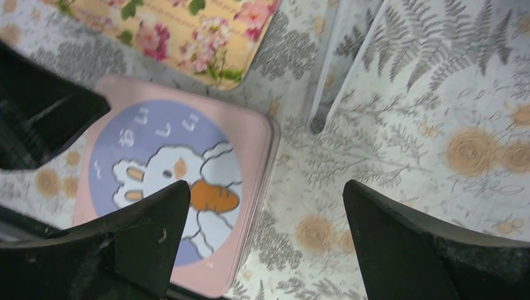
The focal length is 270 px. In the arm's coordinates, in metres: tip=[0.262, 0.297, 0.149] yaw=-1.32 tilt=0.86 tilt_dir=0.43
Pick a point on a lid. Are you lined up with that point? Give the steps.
Lid: pixel (172, 135)
Where the gripper would land if lowered straight down: (295, 164)
Gap right in the picture: about -0.108 m
Gap up in the picture: about 0.031 m
Picture right, in the arm's axes = (cos(yaw), sin(yaw)) = (cos(-1.32), sin(-1.32)) = (0.248, -0.969)
Picture up, in the arm's axes = (-sin(yaw), cos(yaw)) = (0.969, 0.248)
Move = gap right * picture right + gap up * picture up = -0.108 * (0.248, -0.969) + 0.031 * (0.969, 0.248) = (0.003, 0.112) m
Target = tip + move = (0.262, 0.297) + (0.003, 0.112) = (0.265, 0.409) m
Distance to move = sqrt(0.003^2 + 0.112^2) = 0.112 m
Lined up (within 0.02 m)? 0.112 >= 0.02, so no
